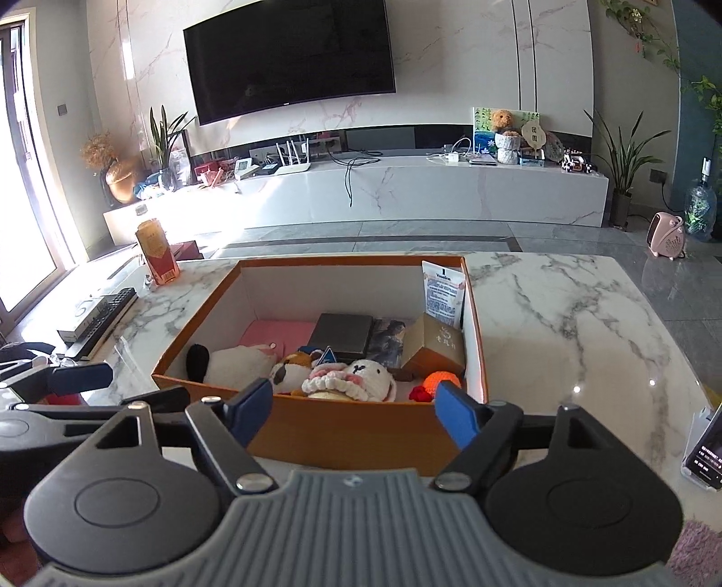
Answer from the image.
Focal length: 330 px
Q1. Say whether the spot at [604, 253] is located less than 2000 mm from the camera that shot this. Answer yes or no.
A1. yes

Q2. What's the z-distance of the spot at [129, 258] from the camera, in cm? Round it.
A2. 194 cm

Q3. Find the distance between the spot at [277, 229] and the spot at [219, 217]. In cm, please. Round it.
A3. 41 cm

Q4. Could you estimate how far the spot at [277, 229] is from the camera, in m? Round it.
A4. 1.89 m

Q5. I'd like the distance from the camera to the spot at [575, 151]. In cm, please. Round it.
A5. 151 cm

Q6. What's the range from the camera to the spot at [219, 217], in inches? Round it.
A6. 76 in

